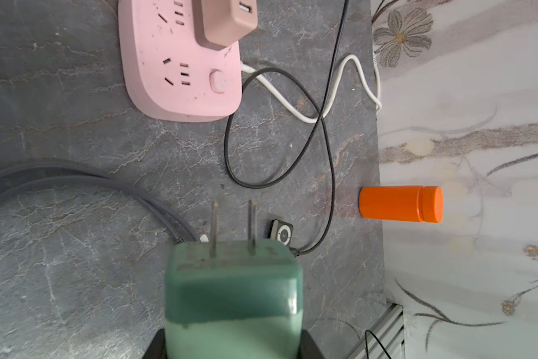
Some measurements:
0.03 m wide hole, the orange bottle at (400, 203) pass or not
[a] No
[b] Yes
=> a
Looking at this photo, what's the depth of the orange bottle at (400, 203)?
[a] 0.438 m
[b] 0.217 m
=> a
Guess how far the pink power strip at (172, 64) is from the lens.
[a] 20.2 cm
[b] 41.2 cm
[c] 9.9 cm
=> a
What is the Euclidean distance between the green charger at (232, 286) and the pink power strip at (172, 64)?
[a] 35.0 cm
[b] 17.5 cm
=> b
